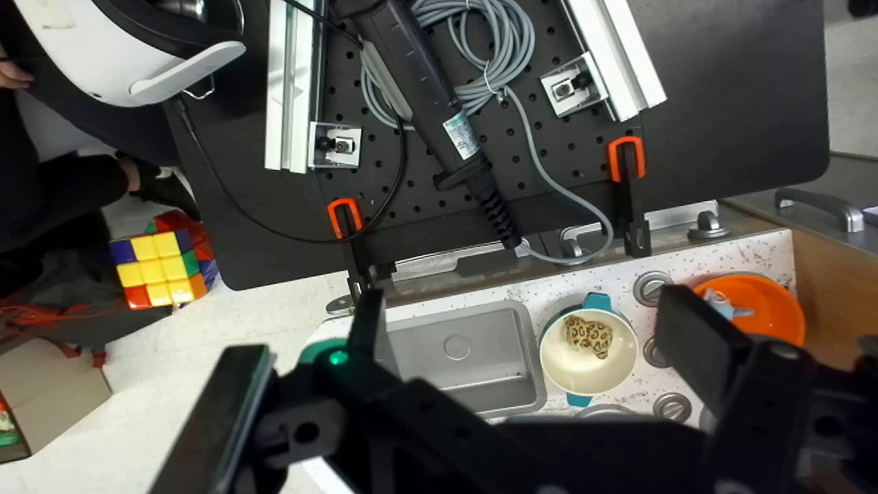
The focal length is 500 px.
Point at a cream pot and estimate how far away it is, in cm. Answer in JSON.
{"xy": [583, 374], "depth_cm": 66.3}
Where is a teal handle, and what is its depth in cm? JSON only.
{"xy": [596, 302], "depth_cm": 62.4}
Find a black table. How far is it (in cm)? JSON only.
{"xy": [741, 102], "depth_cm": 47.4}
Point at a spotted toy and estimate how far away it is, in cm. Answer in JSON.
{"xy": [588, 335], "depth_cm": 65.1}
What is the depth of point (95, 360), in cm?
157.0
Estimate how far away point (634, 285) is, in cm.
69.6
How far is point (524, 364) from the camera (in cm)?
82.8
